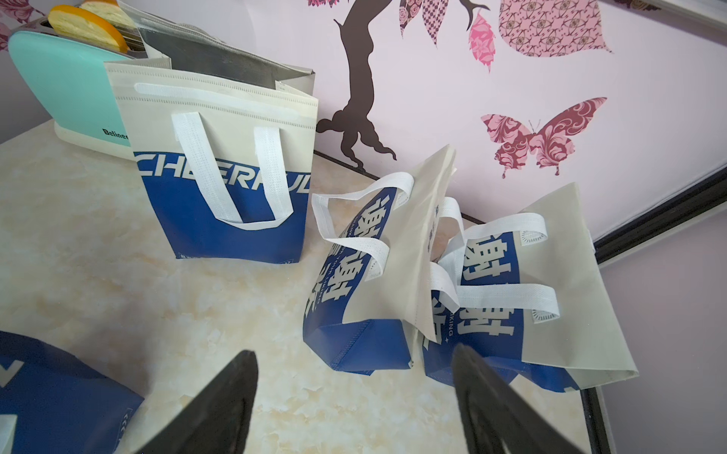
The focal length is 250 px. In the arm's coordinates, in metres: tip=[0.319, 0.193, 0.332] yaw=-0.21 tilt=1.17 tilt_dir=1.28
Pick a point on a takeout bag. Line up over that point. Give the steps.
Takeout bag: at (223, 136)
Going straight down, the gripper lands at: (309, 422)
Offset right in the picture ≈ -0.135 m
Offset up in the picture ≈ 0.223 m
Picture right, in the arm's axes = (cos(yaw), sin(yaw)) = (cos(-0.21), sin(-0.21)) = (0.978, -0.208)
Picture up, in the arm's axes = (-sin(yaw), cos(yaw)) = (0.208, 0.978)
Move = offset right × picture right + offset up × picture up = -0.135 × (0.978, -0.208) + 0.223 × (0.208, 0.978) = (-0.086, 0.246) m
Goal = tip + move = (0.319, 0.193) + (-0.086, 0.246) = (0.233, 0.439) m
Length of the move = √((-0.086)² + 0.246²) = 0.261 m
Lined up to begin with (within 0.02 m)? 0.261 ≥ 0.02, so no
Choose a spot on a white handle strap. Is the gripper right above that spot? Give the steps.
White handle strap: at (187, 122)
Going straight down, the gripper lands at: (309, 422)
Offset right in the picture ≈ -0.166 m
Offset up in the picture ≈ 0.217 m
Picture right, in the arm's axes = (cos(yaw), sin(yaw)) = (cos(-0.21), sin(-0.21)) = (0.978, -0.208)
Picture up, in the arm's axes = (-sin(yaw), cos(yaw)) = (0.208, 0.978)
Move = offset right × picture right + offset up × picture up = -0.166 × (0.978, -0.208) + 0.217 × (0.208, 0.978) = (-0.117, 0.247) m
Goal = tip + move = (0.319, 0.193) + (-0.117, 0.247) = (0.202, 0.440) m
Length of the move = √((-0.117)² + 0.247²) = 0.273 m
Lined up (within 0.02 m)? 0.273 ≥ 0.02, so no
